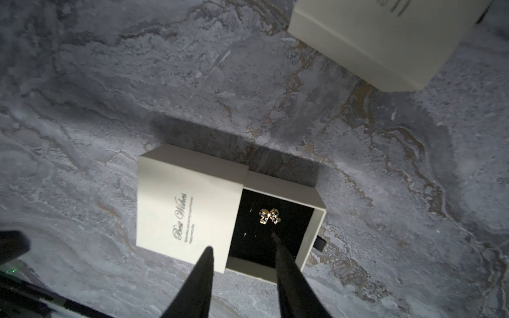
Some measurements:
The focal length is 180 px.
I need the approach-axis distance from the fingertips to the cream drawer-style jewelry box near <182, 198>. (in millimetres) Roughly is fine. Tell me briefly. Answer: About 43 mm.
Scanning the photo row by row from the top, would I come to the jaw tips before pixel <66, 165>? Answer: No.
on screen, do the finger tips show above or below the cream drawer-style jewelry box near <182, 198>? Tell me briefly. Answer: In the photo, the finger tips are below the cream drawer-style jewelry box near <182, 198>.
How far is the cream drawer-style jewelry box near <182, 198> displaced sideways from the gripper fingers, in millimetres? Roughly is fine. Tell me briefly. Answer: Looks like 49 mm to the left.
